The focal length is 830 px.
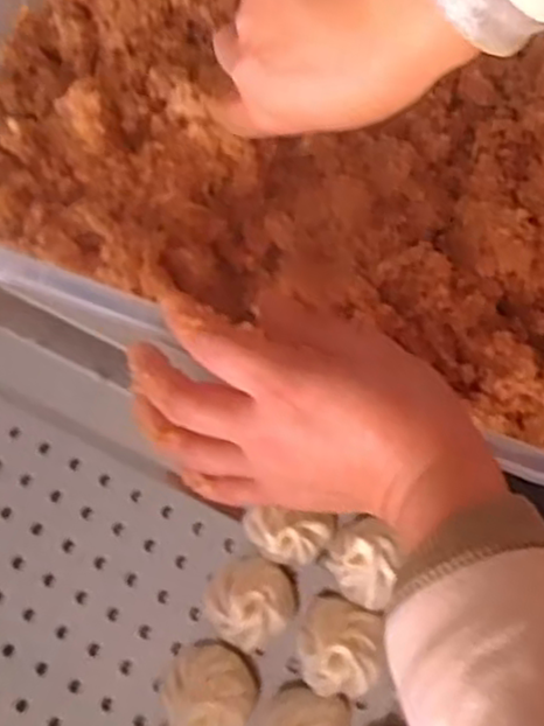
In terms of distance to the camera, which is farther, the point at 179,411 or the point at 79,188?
the point at 79,188

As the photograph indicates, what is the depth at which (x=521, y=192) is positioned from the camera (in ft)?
1.39

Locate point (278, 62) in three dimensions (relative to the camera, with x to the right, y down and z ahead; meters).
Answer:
(0.003, -0.124, 0.328)

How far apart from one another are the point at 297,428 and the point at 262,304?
0.06 m

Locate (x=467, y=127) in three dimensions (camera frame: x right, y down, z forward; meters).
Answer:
(0.111, -0.134, 0.445)

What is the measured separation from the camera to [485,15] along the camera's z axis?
0.858 feet

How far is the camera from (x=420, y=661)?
274 mm

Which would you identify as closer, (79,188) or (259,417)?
(259,417)

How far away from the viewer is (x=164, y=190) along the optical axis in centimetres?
41.7

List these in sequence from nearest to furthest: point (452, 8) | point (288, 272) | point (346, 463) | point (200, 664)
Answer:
point (452, 8) → point (346, 463) → point (200, 664) → point (288, 272)

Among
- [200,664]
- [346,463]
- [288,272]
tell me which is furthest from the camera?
[288,272]

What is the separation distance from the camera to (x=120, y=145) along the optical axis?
0.42 meters

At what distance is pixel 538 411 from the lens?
1.344ft

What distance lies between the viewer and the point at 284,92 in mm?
335

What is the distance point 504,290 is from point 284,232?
0.12 meters

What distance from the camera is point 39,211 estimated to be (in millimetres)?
419

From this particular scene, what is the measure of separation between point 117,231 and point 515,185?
20.7 centimetres

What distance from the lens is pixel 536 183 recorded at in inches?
16.50

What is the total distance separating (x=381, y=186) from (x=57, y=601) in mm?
258

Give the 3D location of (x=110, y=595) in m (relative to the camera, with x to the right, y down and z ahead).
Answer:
(-0.073, 0.107, 0.422)

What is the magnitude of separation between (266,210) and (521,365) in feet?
0.50

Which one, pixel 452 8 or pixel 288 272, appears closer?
pixel 452 8

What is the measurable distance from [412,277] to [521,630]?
205 millimetres
